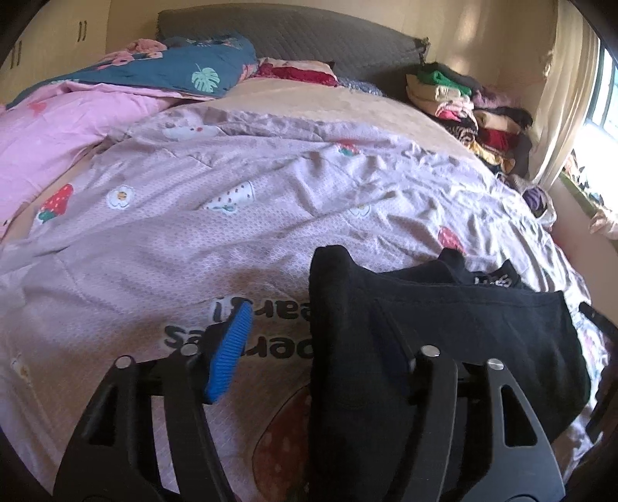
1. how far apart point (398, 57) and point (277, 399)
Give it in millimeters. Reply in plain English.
It's about 2018mm.
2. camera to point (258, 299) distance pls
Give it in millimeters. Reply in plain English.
Approximately 171mm.
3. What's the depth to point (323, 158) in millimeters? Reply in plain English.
Looks like 346mm.
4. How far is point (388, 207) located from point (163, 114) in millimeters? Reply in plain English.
About 473mm apart.
